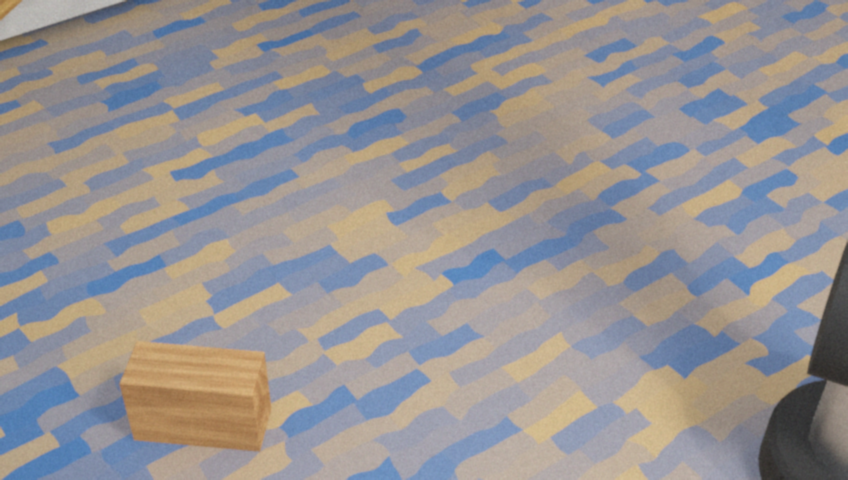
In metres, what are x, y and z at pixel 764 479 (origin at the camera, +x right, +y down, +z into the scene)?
(0.208, 0.147, 0.684)

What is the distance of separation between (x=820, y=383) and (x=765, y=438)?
0.055 meters

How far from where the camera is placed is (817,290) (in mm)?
820

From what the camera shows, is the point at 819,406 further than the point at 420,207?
No

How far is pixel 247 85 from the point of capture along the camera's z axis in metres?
1.010

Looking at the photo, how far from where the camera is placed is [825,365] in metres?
0.591

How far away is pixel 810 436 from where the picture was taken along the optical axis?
0.672m

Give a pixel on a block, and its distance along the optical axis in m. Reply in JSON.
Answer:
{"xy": [197, 395], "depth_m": 0.675}

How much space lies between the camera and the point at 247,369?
2.246 ft

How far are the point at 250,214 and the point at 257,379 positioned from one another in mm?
225

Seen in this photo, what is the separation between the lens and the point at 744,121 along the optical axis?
3.204 ft

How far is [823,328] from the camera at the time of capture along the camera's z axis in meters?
0.589

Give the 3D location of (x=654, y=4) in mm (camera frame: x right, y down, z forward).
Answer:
(232, -237, 1124)

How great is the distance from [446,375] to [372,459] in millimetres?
85

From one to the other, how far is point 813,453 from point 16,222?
1.971 feet

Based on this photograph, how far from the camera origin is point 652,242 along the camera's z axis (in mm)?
858

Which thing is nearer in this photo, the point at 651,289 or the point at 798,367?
the point at 798,367

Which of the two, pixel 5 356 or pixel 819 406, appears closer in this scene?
pixel 819 406
